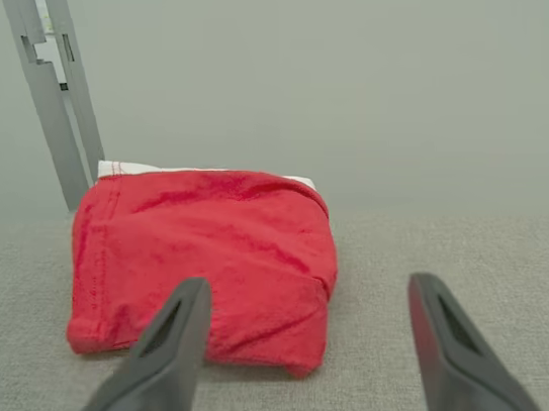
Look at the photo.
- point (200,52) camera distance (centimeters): 70.3
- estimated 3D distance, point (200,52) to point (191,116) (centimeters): 9.1
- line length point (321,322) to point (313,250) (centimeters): 5.3
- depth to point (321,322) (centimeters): 27.4
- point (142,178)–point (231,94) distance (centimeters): 38.7
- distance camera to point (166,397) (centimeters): 7.8
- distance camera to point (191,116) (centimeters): 74.1
